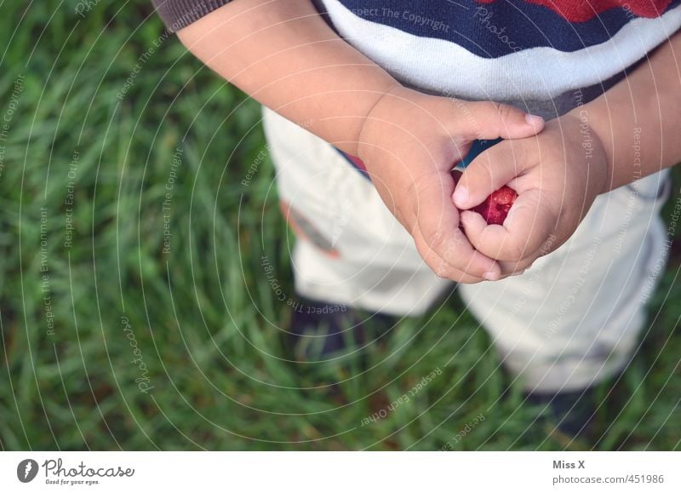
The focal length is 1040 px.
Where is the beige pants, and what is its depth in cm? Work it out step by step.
Location: (516, 311)
Opposite edges: (284, 212), (642, 311)
Size in the image = sqrt((642 - 284)^2 + (311 - 212)^2) = 371 px
Actual size ≈ 25.8 cm
Distance = focal length * actual size / size in the image = 1040 * 25.8 / 371 = 72.3 cm
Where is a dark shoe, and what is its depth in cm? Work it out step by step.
Location: (567, 409)
Opposite edges: (526, 400), (594, 415)
Size in the image = sqrt((594 - 526)^2 + (415 - 400)^2) = 70 px
Actual size ≈ 5.3 cm
Distance = focal length * actual size / size in the image = 1040 * 5.3 / 70 = 78.7 cm
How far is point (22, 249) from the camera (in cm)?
81.6
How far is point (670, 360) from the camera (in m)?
0.809
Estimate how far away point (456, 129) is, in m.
0.557
